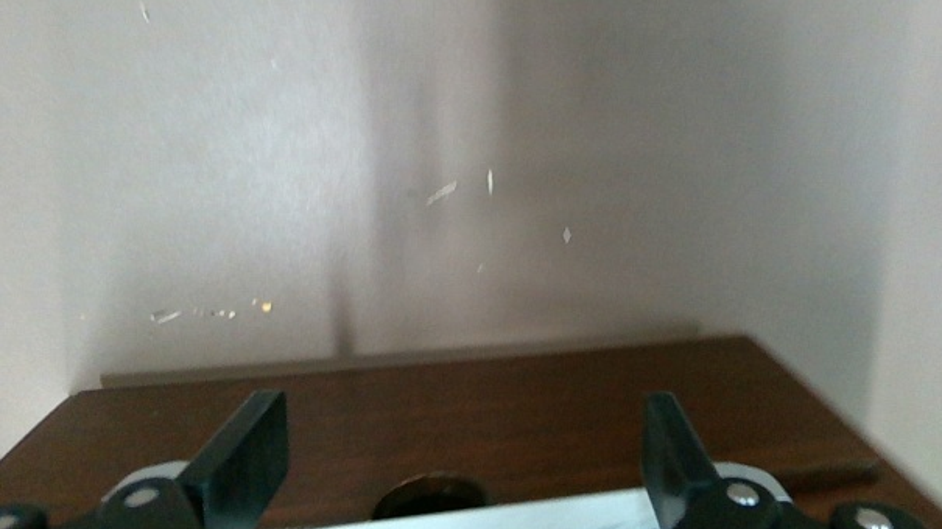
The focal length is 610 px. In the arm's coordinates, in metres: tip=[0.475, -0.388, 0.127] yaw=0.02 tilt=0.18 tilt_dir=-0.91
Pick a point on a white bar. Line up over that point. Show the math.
White bar: at (513, 525)
Going straight down, the gripper lands at: (451, 244)
Error right in the image ≈ 0.010 m
Error up in the image ≈ -0.026 m
Image right, in the arm's axes = (cos(yaw), sin(yaw)) = (cos(0.02), sin(0.02)) = (1.000, 0.020)
Image up, in the arm's axes = (-sin(yaw), cos(yaw)) = (-0.020, 1.000)
Move = error right * image right + error up * image up = 0.010 * (1.000, 0.020) + (-0.026) * (-0.020, 1.000) = (0.011, -0.026) m
Goal = tip + move = (0.475, -0.388) + (0.011, -0.026) = (0.486, -0.414) m
Length of the move = sqrt(0.011^2 + (-0.026)^2) = 0.028 m
Lined up before the move (within 0.02 m)? 0.028 >= 0.02, so no
